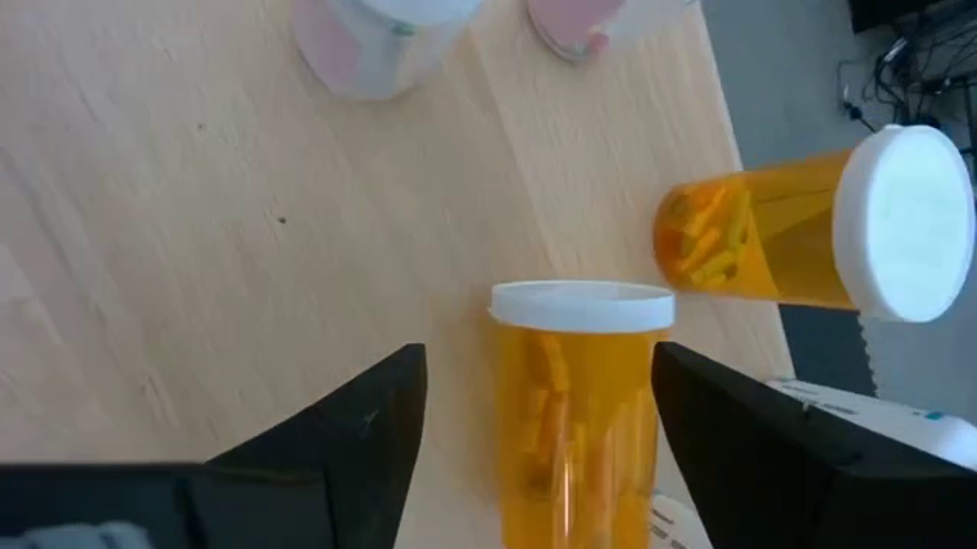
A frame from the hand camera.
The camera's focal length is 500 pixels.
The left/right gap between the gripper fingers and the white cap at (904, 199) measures 8.1 cm right.
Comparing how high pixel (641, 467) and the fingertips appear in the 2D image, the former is lower.
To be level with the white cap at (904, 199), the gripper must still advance 1.2 cm.
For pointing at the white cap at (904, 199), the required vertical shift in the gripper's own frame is up.
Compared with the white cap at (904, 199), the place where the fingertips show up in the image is lower.
